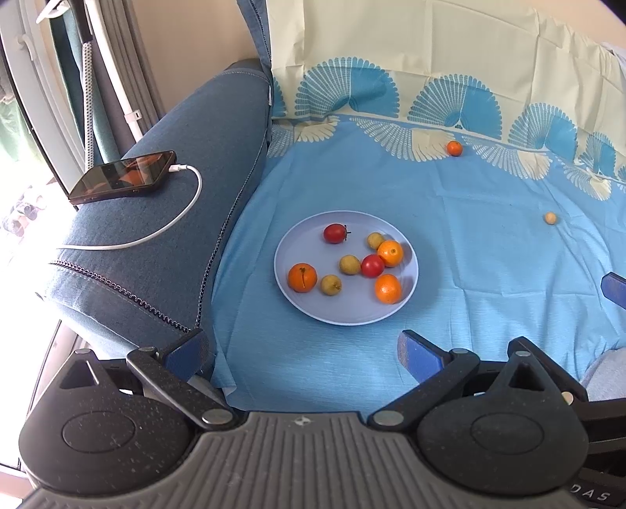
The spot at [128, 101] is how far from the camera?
around 57.8 cm

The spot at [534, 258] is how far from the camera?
around 38.2 cm

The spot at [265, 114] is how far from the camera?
around 58.1 cm

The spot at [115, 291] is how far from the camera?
around 22.7 cm

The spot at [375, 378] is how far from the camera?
around 30.3 cm

